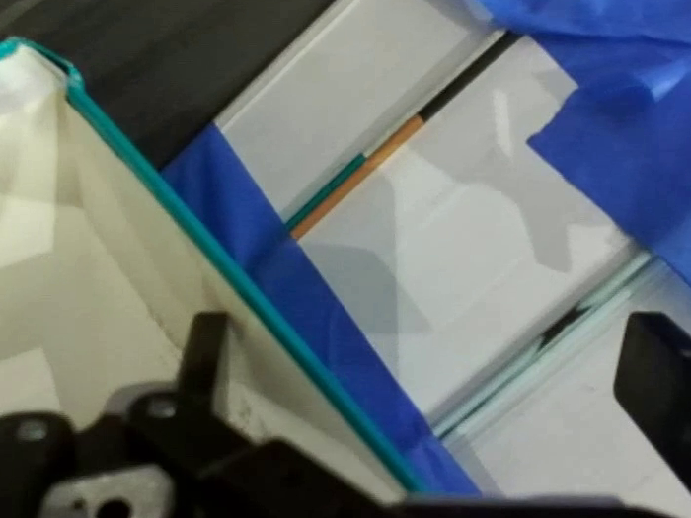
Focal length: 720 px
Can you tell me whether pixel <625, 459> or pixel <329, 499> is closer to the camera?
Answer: Pixel <329, 499> is closer.
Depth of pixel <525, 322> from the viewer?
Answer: It's about 207 mm away.
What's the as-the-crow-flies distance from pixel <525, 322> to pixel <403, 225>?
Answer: Roughly 45 mm in a straight line.
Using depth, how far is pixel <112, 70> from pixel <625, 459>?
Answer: Around 178 mm.
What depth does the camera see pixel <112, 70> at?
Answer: The depth is 205 mm.
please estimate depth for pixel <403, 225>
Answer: It's roughly 221 mm from the lens.
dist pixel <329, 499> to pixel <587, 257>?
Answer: I'd say 140 mm.
